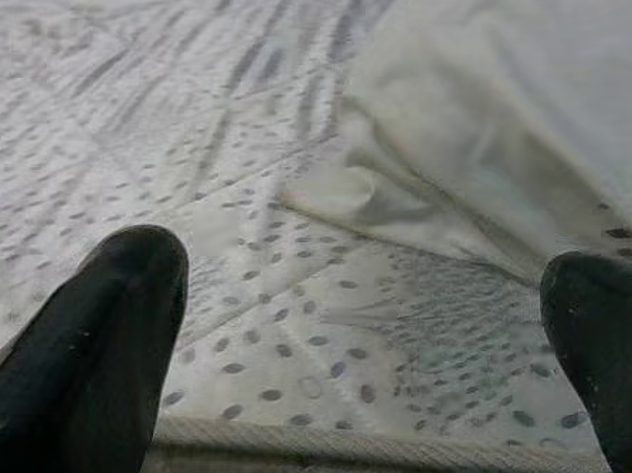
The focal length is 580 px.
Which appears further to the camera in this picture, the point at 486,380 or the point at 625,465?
the point at 486,380

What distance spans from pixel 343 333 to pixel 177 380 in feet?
0.247

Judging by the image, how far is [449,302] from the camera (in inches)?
10.59

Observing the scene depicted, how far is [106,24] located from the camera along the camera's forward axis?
0.638m

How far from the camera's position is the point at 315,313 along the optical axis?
272 mm

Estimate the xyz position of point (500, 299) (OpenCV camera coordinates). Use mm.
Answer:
(87, 30, 268)

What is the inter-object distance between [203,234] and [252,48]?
270 mm

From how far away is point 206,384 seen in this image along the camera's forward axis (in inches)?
9.76

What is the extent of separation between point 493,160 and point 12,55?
55.4cm

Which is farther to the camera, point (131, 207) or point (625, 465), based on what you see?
point (131, 207)

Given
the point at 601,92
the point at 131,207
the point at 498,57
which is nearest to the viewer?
the point at 601,92

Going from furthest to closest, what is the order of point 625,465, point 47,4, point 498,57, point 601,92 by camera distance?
point 47,4
point 498,57
point 601,92
point 625,465

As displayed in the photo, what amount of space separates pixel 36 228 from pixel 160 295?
301 mm

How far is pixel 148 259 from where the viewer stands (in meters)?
0.086

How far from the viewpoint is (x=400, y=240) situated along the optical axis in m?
0.307

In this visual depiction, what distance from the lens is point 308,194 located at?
1.124 ft

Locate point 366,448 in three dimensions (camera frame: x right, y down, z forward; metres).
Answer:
(0.019, 0.081, 0.219)

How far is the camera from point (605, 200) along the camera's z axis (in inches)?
7.68

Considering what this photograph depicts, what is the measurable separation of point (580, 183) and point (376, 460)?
0.419ft

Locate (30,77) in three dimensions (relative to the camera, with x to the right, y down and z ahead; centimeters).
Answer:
(-26.9, -15.1, 54.6)

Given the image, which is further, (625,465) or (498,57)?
(498,57)

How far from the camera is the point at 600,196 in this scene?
19.8cm

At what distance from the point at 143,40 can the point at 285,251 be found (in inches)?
15.09
